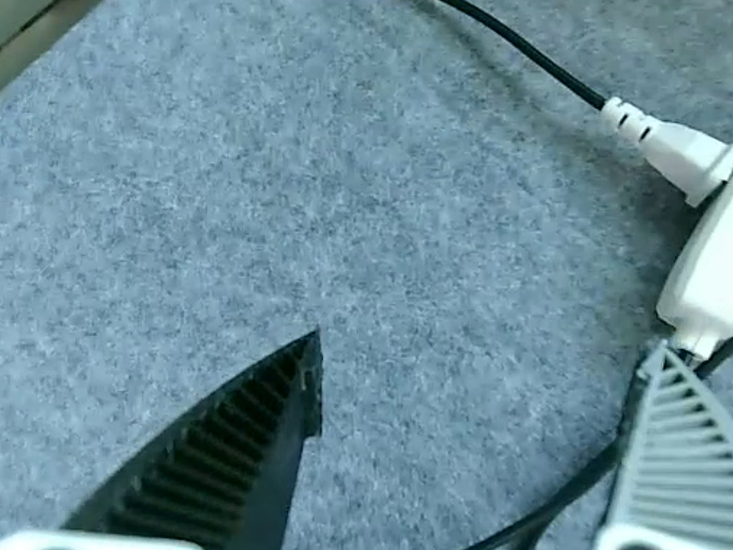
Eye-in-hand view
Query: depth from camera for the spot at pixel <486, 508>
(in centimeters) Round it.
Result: 18 cm.
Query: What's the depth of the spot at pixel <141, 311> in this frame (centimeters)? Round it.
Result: 21 cm.
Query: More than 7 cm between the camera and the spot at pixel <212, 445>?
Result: Yes.
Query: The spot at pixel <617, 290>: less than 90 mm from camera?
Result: No.
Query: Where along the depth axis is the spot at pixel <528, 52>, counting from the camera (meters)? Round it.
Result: 0.20 m.
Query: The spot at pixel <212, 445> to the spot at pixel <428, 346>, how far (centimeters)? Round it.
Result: 10 cm.
